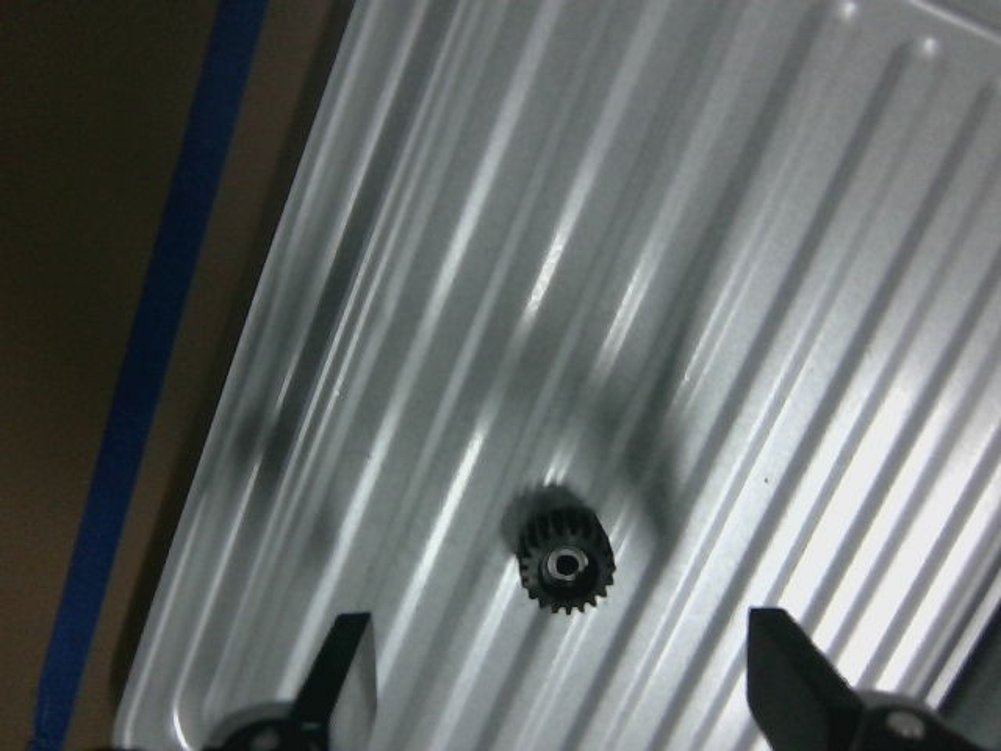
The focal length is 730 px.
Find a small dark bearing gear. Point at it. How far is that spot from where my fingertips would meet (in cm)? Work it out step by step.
Where the fingertips would meet: pixel (557, 639), depth ≈ 16.0 cm
Small dark bearing gear: pixel (565, 551), depth ≈ 16.2 cm
Ahead = object depth − fingertip depth = 16.2 − 16.0 = 0.2 cm
Right of the fingertips ≈ 0.2 cm
Down from the fingertips ≈ -1.9 cm
Straight-line distance = √(ahead² + right² + down²) = √(0.2² + 0.2² + (-1.9)²) = 1.9 cm
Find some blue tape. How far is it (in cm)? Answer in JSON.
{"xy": [216, 74], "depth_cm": 15.4}
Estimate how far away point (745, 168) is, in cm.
15.5
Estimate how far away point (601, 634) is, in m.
0.18
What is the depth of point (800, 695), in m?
0.13
